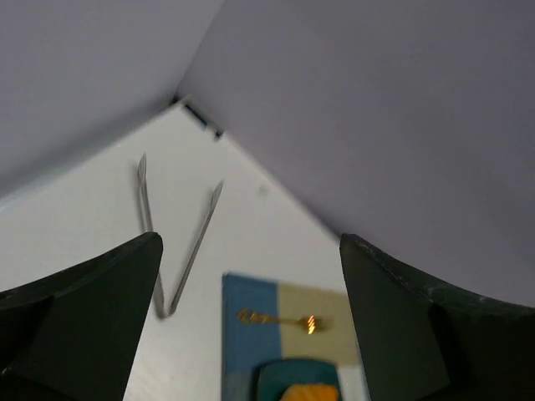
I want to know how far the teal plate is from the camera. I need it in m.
Approximately 0.513 meters.

